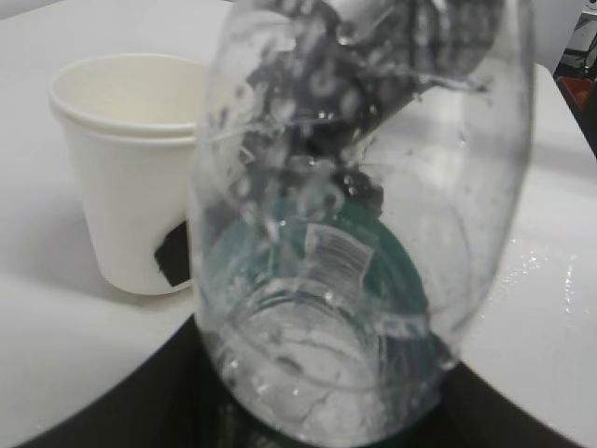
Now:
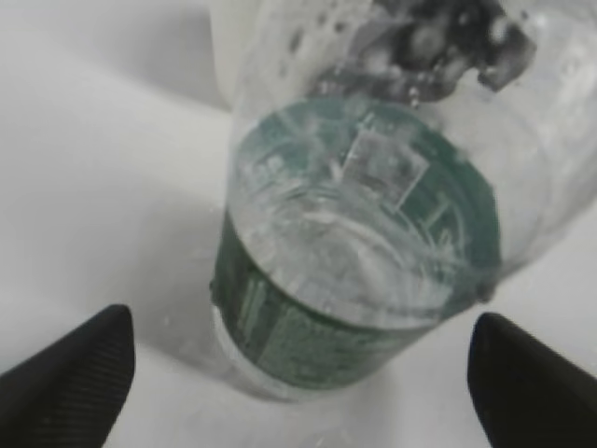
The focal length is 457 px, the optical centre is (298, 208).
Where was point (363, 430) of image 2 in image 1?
out of view
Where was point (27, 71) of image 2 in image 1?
out of view
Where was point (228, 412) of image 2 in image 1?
out of view
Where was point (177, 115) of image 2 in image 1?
[54, 329]
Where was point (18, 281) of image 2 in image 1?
out of view
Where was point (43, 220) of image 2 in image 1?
out of view
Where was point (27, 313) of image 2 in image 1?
out of view
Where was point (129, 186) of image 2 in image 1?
out of view
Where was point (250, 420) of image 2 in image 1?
out of view
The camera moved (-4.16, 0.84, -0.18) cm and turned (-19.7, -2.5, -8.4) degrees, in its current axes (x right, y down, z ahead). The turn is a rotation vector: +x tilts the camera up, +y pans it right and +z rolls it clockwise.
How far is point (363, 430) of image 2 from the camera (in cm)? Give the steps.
In image 1: out of view, so can't triangulate
Depth by eye ≈ 14.4 cm
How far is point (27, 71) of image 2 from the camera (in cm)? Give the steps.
In image 1: out of view, so can't triangulate
Depth by eye ≈ 20.2 cm
